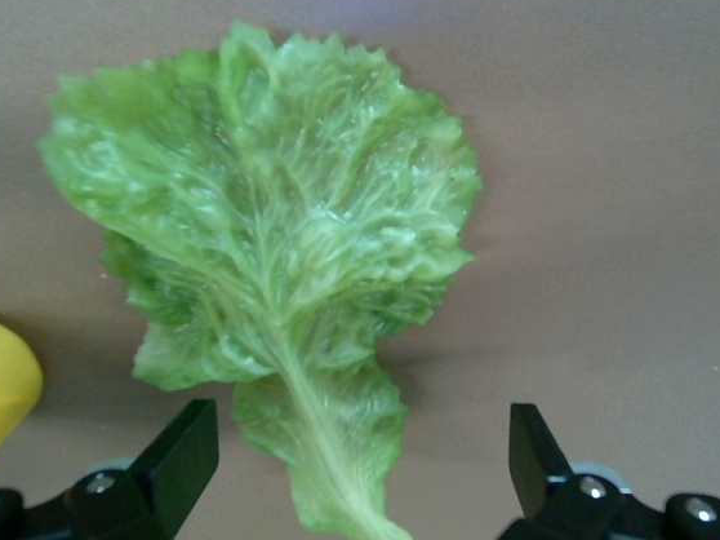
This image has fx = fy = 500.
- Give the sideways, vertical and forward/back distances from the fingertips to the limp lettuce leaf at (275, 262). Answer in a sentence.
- Measured from the fingertips in the gripper frame, the limp lettuce leaf at (275, 262) lies 24 millimetres left, 54 millimetres up and 19 millimetres back.
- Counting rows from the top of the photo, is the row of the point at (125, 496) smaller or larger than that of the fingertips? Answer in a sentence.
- The row number is larger for the point at (125, 496).
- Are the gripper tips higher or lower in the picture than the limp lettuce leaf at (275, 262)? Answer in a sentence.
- In the picture, the gripper tips appear lower than the limp lettuce leaf at (275, 262).
